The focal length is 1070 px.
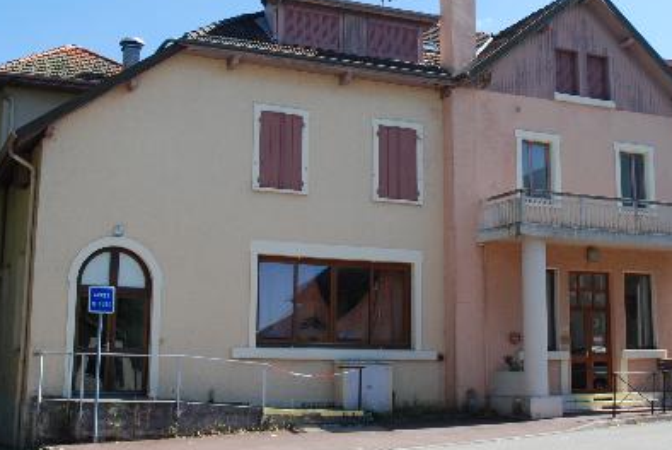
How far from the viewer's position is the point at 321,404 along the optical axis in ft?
68.5

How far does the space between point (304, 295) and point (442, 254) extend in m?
3.30

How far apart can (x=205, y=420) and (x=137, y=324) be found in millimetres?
2399

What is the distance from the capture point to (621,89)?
2514cm

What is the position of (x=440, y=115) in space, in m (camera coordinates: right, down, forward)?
(2.30, -2.40, 23.20)

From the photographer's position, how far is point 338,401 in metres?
21.0

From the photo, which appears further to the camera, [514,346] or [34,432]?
[514,346]

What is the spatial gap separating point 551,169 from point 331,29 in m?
5.86

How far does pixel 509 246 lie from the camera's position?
908 inches

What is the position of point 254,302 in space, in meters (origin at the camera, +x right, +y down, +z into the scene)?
(-1.53, 1.47, 20.69)

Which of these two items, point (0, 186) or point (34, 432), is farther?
point (0, 186)

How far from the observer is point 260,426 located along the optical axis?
1900 cm

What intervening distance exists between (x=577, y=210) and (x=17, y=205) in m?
11.5

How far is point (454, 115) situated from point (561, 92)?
10.1ft

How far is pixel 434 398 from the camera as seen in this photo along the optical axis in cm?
2213

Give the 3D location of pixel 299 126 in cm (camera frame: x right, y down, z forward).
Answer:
(-74, -199, 2163)

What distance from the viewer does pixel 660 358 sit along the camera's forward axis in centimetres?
2449

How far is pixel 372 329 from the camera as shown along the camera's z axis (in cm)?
2196

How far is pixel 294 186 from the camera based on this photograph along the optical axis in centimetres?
2138

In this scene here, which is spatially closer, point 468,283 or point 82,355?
point 82,355

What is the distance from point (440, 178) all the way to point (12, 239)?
887 cm
